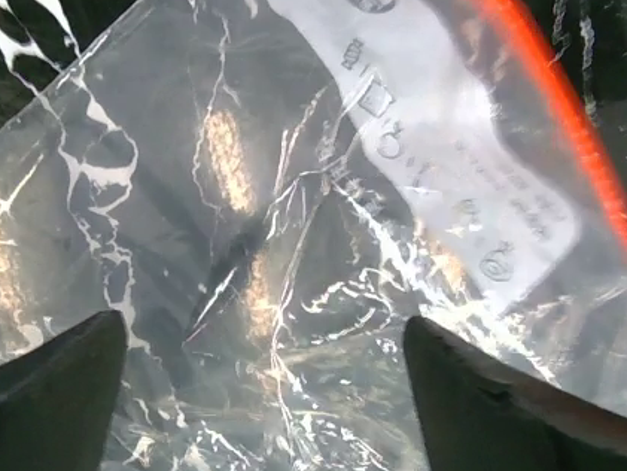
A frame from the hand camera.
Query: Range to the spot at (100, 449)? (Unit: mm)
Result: 123 mm.
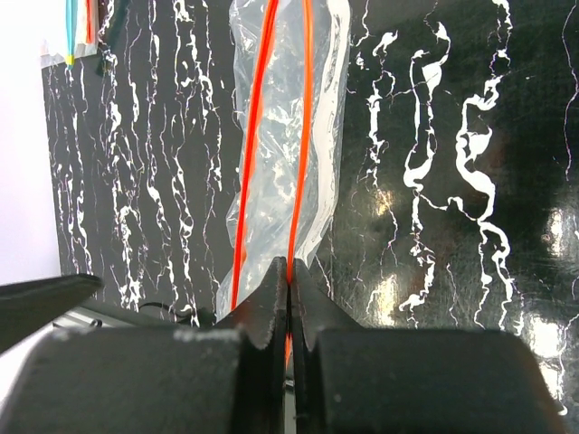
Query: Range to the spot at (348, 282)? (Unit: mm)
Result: 320 mm.
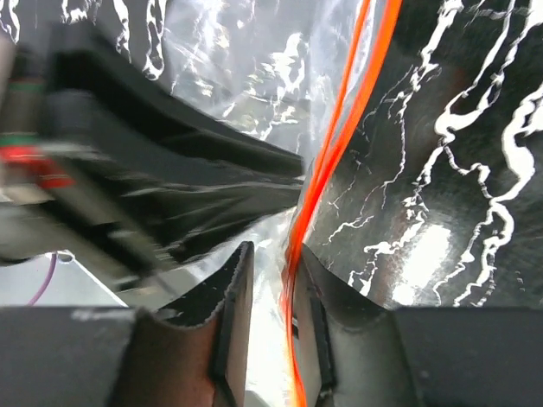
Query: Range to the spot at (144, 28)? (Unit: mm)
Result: 345 mm.
